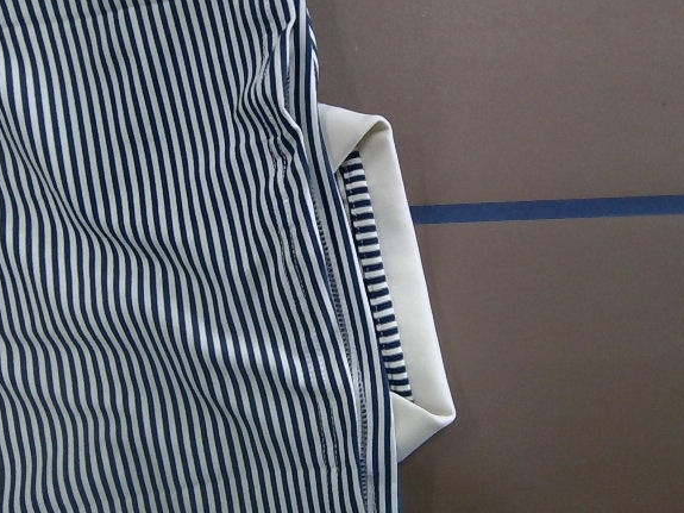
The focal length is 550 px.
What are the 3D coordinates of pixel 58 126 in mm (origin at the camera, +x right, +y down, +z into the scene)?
(-145, -67, 282)

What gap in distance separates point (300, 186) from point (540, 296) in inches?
5.38

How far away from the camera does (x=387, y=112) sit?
28.6 centimetres

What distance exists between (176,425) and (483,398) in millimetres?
158

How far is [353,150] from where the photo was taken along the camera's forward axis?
274 mm

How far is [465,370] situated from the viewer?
11.32 inches

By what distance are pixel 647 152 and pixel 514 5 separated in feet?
0.34

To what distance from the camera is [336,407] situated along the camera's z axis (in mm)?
272

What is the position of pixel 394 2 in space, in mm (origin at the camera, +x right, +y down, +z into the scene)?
(27, -133, 285)

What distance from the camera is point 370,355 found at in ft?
0.90

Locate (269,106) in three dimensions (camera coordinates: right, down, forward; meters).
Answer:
(-0.035, -0.073, 0.267)

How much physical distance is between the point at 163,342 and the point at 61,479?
90 millimetres

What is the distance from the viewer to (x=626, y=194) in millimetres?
283

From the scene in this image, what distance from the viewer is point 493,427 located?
0.944 ft

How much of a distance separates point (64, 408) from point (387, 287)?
6.91 inches

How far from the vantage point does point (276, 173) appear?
27.0 centimetres

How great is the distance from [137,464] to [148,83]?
7.64 inches

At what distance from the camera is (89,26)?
28.3cm
